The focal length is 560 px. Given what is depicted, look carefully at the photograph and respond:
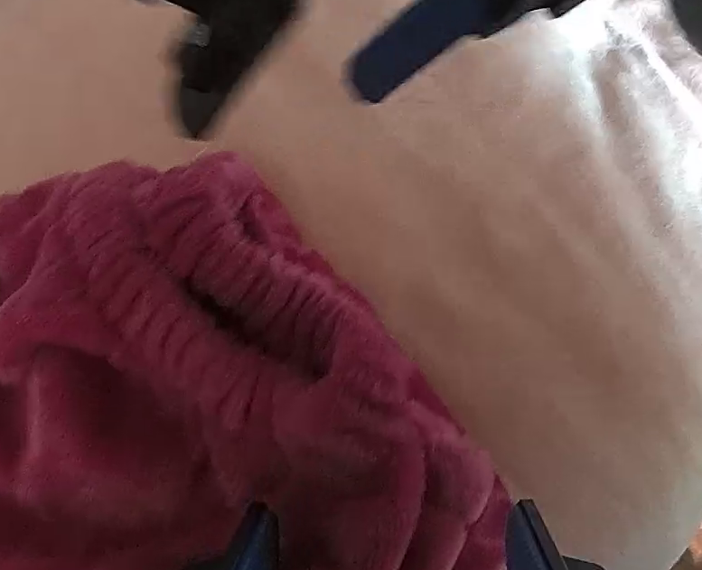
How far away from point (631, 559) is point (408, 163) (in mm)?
211

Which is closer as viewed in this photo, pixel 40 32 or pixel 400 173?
pixel 400 173

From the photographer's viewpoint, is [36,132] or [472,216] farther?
[36,132]

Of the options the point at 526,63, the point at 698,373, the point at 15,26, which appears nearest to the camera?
the point at 698,373

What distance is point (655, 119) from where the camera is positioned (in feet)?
0.963

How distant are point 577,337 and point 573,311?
1.3cm

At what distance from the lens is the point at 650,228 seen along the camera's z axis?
25.4 centimetres

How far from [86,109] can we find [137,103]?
4.1 centimetres

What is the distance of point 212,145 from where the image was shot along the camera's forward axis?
0.970 feet

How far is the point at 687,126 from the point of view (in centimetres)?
29.2

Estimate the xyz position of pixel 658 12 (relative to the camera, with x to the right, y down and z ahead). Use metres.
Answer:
(0.232, -0.226, 0.354)

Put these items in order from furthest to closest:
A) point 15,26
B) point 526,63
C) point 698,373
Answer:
point 15,26 → point 526,63 → point 698,373

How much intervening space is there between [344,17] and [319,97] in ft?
0.284

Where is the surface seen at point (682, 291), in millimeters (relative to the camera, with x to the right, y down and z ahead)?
(160, -2, 237)

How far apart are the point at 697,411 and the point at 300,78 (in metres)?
0.279

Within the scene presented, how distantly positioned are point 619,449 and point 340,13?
1.044ft

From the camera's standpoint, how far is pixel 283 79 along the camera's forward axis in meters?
0.318

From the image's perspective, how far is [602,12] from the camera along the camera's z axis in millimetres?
354

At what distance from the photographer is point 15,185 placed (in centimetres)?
30.9

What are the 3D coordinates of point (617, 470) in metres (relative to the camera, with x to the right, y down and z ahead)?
(0.109, 0.073, 0.200)

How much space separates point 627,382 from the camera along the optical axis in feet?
0.709

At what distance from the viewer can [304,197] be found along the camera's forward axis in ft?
0.884
